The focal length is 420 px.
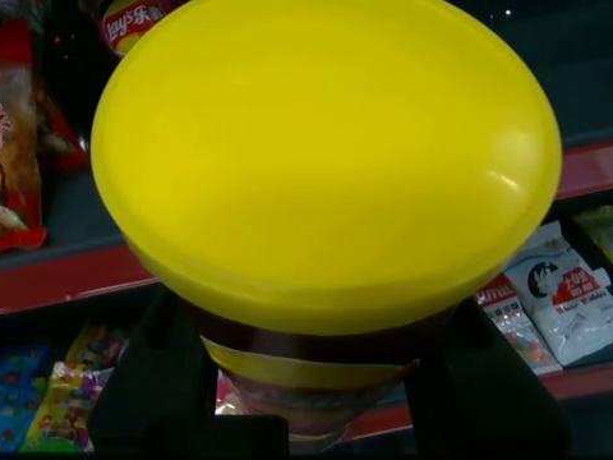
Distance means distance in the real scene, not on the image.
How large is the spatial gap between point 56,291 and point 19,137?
0.563 feet

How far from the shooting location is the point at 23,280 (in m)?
0.331

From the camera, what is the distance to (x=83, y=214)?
0.377 m

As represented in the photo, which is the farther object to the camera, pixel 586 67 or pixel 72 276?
pixel 586 67

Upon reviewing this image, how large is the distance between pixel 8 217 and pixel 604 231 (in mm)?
900

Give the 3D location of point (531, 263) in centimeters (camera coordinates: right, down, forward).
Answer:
(37.0, 5.6, 71.1)

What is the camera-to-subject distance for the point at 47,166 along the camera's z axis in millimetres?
456

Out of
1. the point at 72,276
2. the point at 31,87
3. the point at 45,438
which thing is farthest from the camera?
the point at 45,438

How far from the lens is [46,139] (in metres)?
0.448

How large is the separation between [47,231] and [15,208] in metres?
0.033

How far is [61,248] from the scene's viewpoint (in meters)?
0.331

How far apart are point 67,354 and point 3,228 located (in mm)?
505

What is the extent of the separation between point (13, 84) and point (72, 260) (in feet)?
0.708

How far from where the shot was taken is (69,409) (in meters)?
0.660

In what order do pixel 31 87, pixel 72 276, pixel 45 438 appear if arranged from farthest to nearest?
pixel 45 438, pixel 31 87, pixel 72 276

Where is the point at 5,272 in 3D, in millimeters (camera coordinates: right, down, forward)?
(-256, 36, 331)

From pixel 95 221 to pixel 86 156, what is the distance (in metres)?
0.154

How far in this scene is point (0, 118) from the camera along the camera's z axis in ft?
1.240

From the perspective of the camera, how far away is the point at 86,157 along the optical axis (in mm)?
474

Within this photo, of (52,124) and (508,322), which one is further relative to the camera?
(508,322)

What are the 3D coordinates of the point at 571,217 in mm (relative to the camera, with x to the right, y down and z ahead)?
(489, -22, 805)

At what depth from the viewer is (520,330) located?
651mm
